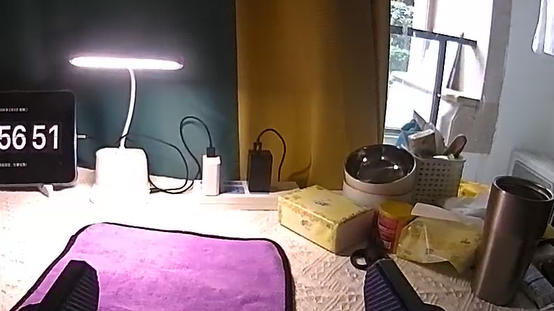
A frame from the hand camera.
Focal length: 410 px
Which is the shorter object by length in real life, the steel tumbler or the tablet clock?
The steel tumbler
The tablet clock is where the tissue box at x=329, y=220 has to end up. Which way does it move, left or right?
Left
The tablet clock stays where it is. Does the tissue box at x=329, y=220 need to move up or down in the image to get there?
Up
